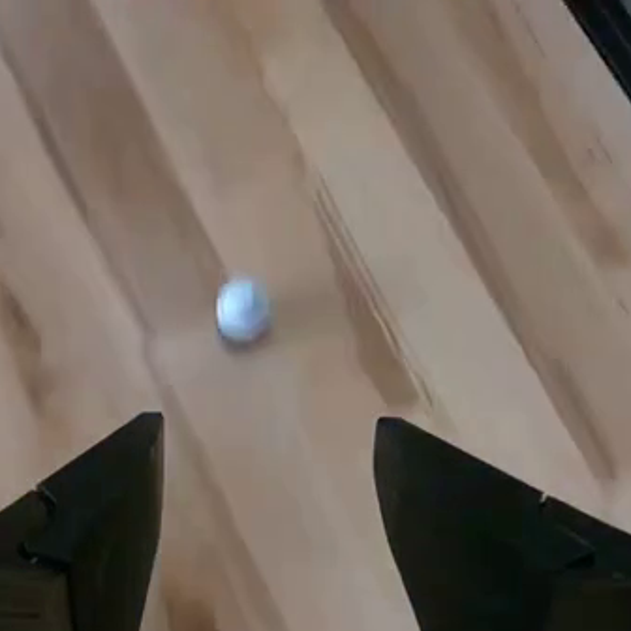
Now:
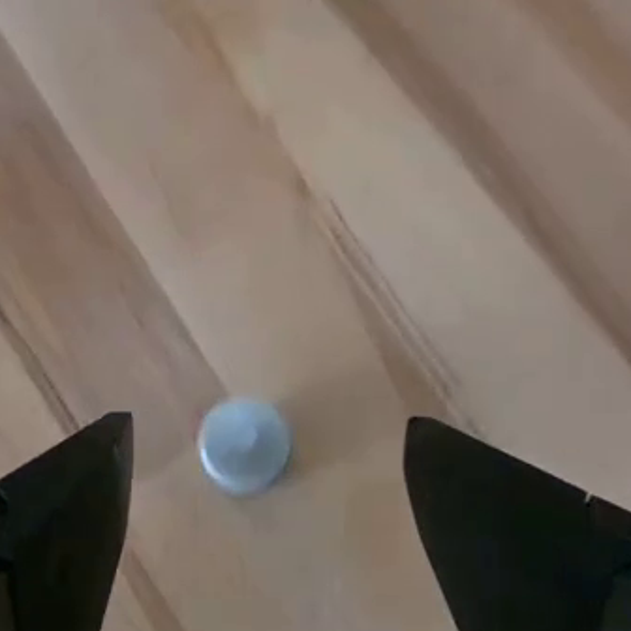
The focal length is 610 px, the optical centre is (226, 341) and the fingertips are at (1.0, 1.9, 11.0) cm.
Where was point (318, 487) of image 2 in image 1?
[289, 357]
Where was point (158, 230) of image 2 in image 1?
[199, 174]
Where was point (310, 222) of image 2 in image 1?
[302, 188]
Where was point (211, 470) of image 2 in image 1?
[221, 321]
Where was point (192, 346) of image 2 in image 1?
[213, 252]
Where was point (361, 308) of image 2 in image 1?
[329, 247]
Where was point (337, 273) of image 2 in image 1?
[317, 224]
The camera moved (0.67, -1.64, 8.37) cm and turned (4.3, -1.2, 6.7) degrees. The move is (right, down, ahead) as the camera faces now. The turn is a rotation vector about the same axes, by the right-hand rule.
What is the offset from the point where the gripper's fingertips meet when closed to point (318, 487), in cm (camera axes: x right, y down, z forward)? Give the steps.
Same point in image 1: (289, 357)
Lens distortion: small
Without the rotation = (289, 357) rotated by (-4.3, 1.2, -6.7) degrees = (306, 395)
Shift in y = 395 - 487 = -92 px
Pixels from centre = 395 - 341 = 54 px
Depth = (focal length · move down - pixels from centre · move ahead) / shift = (610 · (-1.64) - 54 · 8.37) / (-92) = (-1000.4 - 451.98) / (-92) = -1452.38 / (-92) = 15.8 cm
Right of the camera = (x - centre x) · depth / focal length = (318 - 226) · 15.8 / 610 = 2.4 cm
Down from the camera = (y - centre y) · depth / focal length = (487 - 341) · 15.8 / 610 = 3.8 cm
Offset = (right, down, depth) - fingertips = (2.4, 3.8, 15.8) - (1.0, 1.9, 11.0) = (1.4, 1.9, 4.8) cm
Would the fingertips close on that exact spot? no
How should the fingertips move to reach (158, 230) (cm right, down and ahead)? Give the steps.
Same point in image 1: (199, 174)
Lens distortion: small
Without the rotation = (199, 174) rotated by (-4.3, 1.2, -6.7) degrees = (196, 226)
Shift in x = 196 - 158 = 38 px
Pixels from centre = 196 - 226 = -30 px
Depth = (focal length · move right - pixels from centre · move ahead) / shift = (610 · 0.67 - (-30) · 8.37) / 38 = (408.7 - (-251.1)) / 38 = 659.8 / 38 = 17.4 cm
Right of the camera = (x - centre x) · depth / focal length = (158 - 226) · 17.4 / 610 = -1.9 cm
Down from the camera = (y - centre y) · depth / focal length = (230 - 341) · 17.4 / 610 = -3.2 cm
Offset = (right, down, depth) - fingertips = (-1.9, -3.2, 17.4) - (1.0, 1.9, 11.0) = (-2.9, -5.1, 6.4) cm
Would the fingertips close on that exact spot? no
